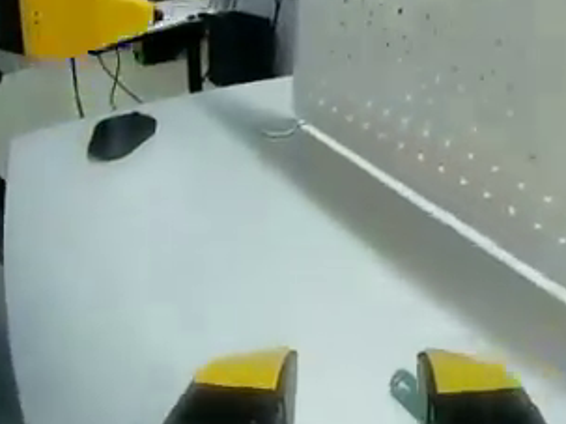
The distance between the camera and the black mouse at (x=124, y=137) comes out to 43.7 centimeters.
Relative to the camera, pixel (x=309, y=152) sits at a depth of 45.4 centimeters.
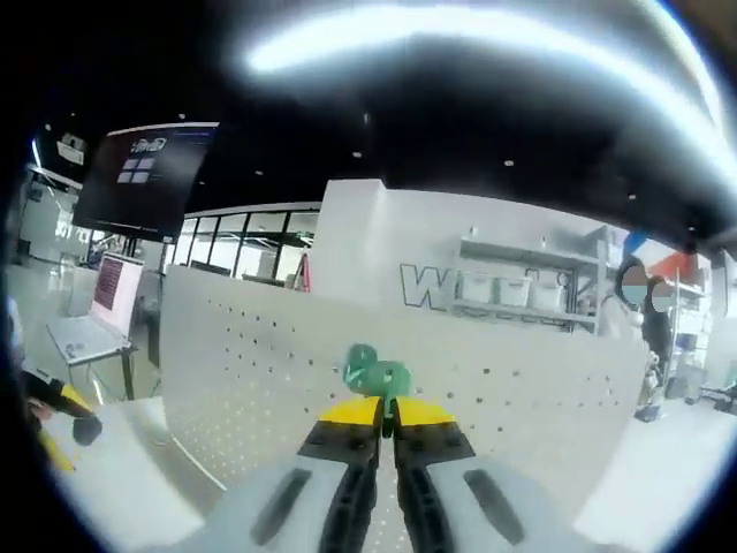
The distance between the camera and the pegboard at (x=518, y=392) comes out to 16.5 centimeters.
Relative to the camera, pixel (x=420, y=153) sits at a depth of 223.9 centimeters.
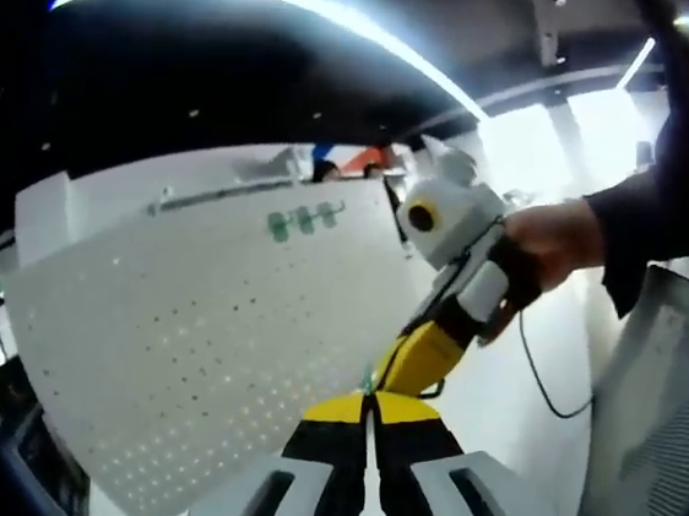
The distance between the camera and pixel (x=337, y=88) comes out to 272.5 centimeters.
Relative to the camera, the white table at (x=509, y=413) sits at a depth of 24.0 centimeters.
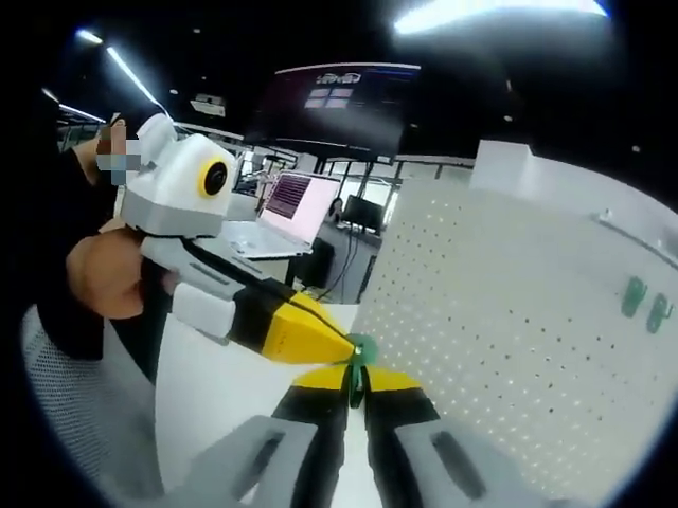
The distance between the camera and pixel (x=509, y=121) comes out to 170.0 centimeters.
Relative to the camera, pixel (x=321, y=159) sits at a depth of 74.6 centimeters.
